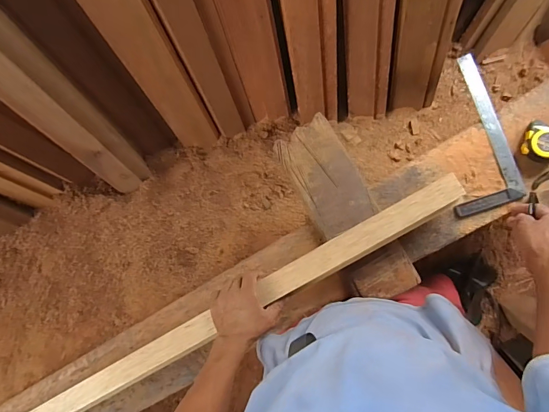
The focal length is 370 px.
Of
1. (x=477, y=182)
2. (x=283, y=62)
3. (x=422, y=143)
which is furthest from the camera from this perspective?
(x=422, y=143)

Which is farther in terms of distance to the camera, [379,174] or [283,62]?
[379,174]

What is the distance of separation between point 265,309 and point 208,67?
1.752 ft

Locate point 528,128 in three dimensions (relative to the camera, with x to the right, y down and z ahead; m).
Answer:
(0.474, -0.143, 0.663)

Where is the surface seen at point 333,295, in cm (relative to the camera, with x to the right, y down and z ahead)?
(12.2, 18.2, 72.5)

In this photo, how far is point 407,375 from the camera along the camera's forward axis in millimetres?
337

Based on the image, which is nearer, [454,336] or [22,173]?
[454,336]

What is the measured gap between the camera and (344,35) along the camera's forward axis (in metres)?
0.81

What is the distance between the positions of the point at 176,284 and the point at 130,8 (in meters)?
0.63

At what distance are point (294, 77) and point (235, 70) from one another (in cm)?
13.7

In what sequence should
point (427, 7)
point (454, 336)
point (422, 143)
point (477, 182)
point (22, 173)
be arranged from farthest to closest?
point (422, 143) → point (22, 173) → point (427, 7) → point (477, 182) → point (454, 336)

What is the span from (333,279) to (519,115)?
46.8cm

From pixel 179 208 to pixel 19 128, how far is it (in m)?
0.39

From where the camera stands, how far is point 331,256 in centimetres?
62.9

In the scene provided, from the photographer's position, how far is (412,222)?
0.60m

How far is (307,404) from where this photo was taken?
1.081ft

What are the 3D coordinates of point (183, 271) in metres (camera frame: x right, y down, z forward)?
(-0.241, 0.177, 0.998)

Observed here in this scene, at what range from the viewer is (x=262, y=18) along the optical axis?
0.76 metres

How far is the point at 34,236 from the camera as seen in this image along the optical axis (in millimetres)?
979

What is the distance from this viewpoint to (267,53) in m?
0.84

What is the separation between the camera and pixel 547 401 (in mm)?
325

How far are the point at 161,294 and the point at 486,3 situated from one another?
1.15 m

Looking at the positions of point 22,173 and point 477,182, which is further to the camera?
point 22,173
